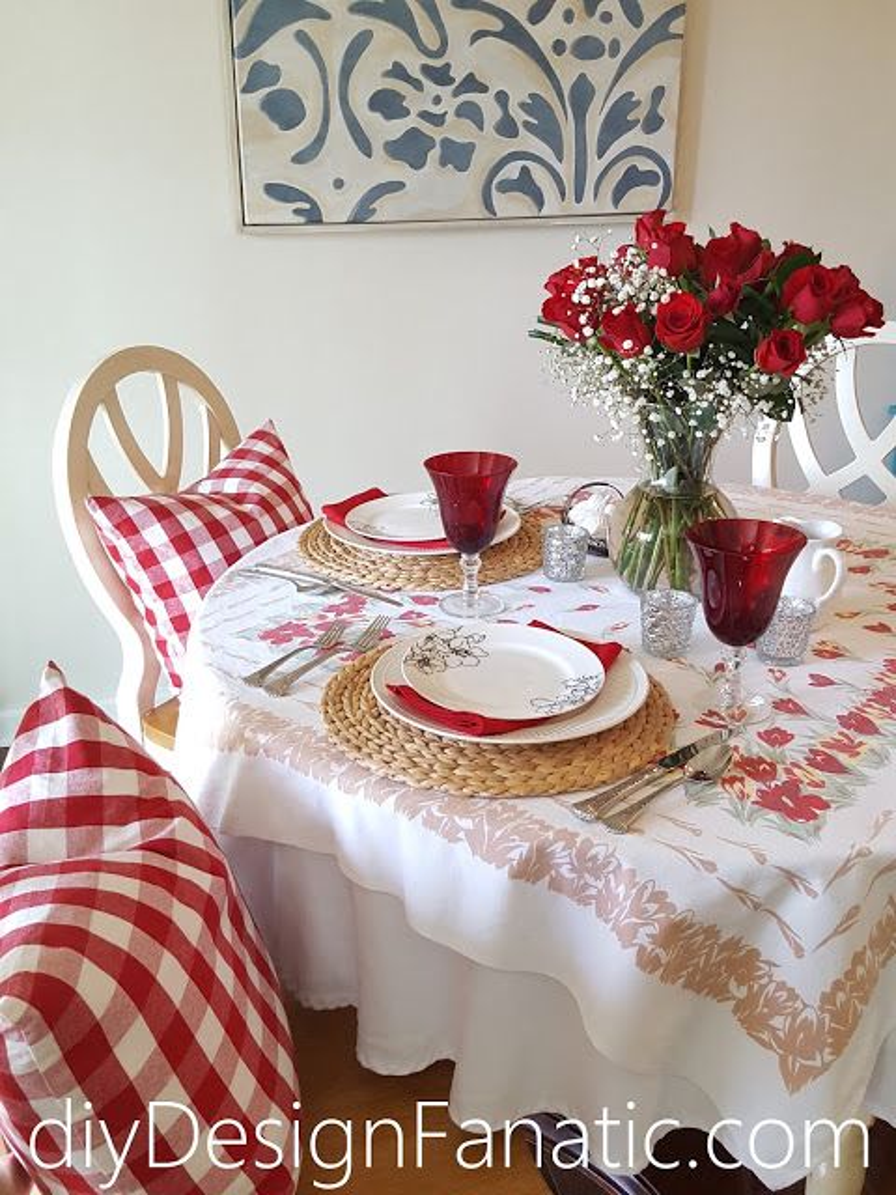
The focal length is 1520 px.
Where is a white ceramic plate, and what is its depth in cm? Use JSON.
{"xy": [557, 729], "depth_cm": 155.7}
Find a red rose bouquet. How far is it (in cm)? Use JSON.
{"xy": [693, 361], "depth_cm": 175.2}
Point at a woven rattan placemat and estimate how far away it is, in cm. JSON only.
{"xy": [486, 757], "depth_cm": 153.5}
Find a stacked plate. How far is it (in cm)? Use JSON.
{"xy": [506, 684], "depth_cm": 164.2}
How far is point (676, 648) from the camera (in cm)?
175.9
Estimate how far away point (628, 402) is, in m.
1.81
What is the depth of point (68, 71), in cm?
281.4
